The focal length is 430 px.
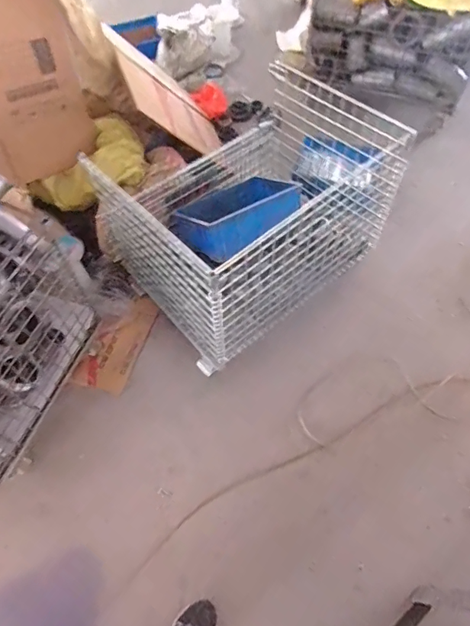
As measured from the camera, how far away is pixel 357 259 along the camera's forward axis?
1.685 meters

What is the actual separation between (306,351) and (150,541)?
2.614 feet

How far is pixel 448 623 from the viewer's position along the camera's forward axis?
1.116 meters

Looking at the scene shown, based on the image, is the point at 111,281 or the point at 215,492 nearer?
the point at 215,492

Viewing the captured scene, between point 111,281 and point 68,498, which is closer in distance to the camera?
point 68,498

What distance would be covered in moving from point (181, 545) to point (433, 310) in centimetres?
124.7

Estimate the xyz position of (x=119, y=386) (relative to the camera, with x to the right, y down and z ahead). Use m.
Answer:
(-0.426, 0.269, 1.569)

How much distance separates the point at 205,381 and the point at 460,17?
1.883 meters

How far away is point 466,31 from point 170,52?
1.577 metres

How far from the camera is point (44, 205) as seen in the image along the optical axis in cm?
175.6

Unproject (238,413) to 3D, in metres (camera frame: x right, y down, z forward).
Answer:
(0.013, 0.347, 1.474)

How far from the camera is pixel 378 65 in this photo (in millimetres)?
2127

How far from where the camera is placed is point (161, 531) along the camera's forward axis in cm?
131.9

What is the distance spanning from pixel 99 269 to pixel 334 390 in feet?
3.472

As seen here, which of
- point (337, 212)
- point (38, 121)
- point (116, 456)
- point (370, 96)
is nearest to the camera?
point (337, 212)

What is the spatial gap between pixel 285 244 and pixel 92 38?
4.055 feet

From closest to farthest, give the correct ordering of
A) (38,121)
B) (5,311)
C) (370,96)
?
1. (5,311)
2. (38,121)
3. (370,96)

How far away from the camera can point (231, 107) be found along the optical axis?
2.366m

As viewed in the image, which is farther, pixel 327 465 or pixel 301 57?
pixel 301 57

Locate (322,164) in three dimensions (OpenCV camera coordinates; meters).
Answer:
(0.372, -0.630, 1.799)

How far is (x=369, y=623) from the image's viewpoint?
3.765 ft

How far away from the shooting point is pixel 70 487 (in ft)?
4.638

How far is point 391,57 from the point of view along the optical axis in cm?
207.0
